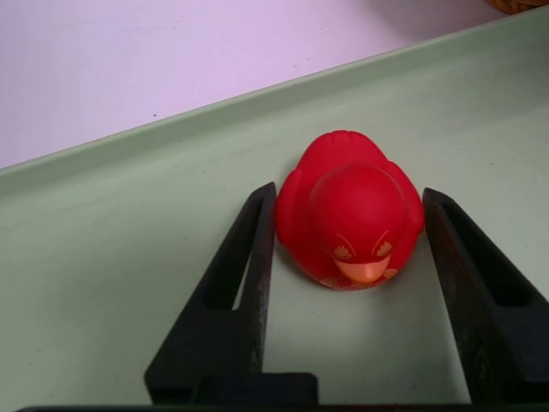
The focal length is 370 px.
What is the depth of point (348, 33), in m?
0.184
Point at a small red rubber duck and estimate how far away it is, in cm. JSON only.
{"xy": [349, 202], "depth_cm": 10.1}
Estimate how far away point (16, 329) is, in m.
0.121
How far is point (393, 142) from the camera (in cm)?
15.1
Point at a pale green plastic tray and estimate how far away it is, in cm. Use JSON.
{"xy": [524, 112], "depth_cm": 15.6}
